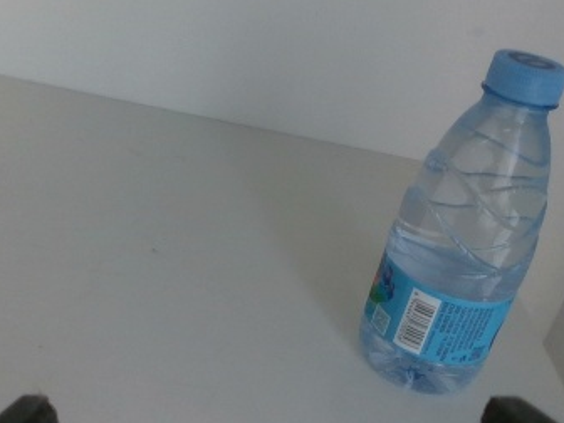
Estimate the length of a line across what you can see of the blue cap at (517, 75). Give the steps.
Physical size ≈ 3.1 cm
Edge pixels: (491, 68), (563, 89)
Size in the image = √((563 - 491)² + (89 - 68)²) = 75 px
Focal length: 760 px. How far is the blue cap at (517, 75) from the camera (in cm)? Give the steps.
Depth = focal length · physical size / size in the image = 760 · 3.1 / 75 = 31.4 cm
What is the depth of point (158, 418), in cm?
34.4
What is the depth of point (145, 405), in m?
0.349
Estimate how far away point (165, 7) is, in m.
0.594
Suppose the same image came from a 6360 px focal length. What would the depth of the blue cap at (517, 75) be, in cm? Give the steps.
Depth = focal length · physical size / size in the image = 6360 · 3.1 / 75 = 262.9 cm
